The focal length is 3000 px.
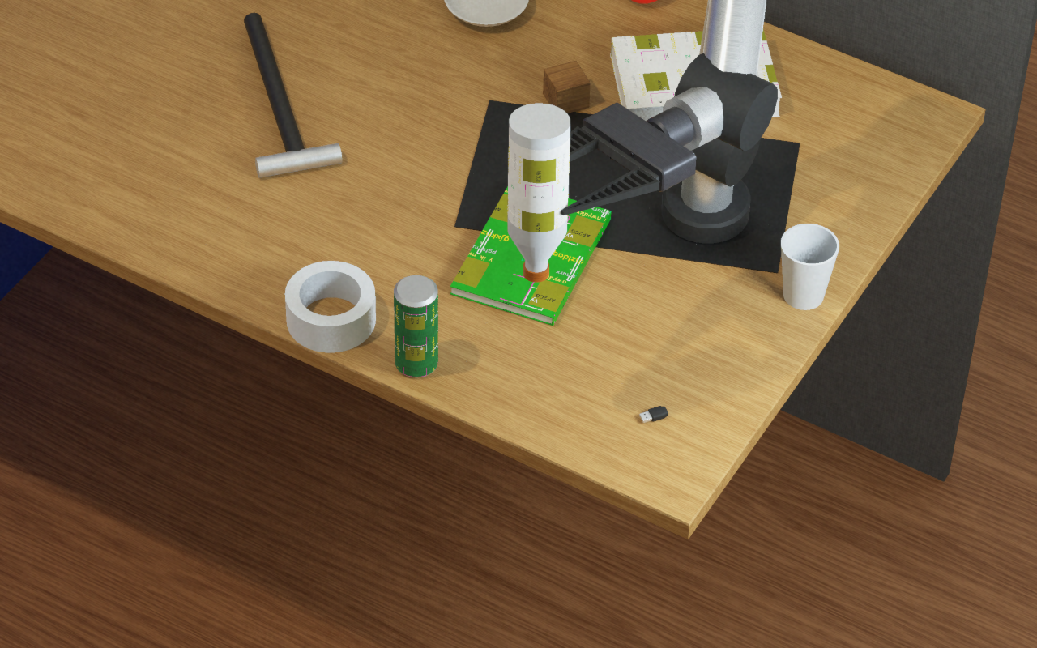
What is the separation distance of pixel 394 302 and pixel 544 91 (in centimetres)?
53.7

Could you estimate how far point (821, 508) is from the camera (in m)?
4.673

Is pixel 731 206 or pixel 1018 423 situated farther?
pixel 1018 423

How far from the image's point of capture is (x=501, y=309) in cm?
374.4

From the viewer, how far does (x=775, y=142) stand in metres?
3.960

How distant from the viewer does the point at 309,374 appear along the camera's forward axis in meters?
4.843

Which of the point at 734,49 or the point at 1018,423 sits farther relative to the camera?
the point at 1018,423

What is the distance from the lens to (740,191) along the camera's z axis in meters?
3.846

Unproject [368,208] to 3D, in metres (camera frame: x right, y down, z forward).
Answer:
(-0.194, -0.149, 3.864)

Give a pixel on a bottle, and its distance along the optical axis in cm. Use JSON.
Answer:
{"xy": [538, 184], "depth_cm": 333.2}

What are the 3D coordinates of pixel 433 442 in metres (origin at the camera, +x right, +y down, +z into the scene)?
(-0.135, 0.188, 4.750)

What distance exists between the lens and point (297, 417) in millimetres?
4780

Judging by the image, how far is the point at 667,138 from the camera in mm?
3454

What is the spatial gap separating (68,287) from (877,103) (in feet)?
5.143

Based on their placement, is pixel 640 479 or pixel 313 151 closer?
pixel 640 479

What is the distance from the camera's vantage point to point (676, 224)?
12.540 feet

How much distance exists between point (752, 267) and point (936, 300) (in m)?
0.729

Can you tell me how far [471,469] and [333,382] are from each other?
0.943 ft
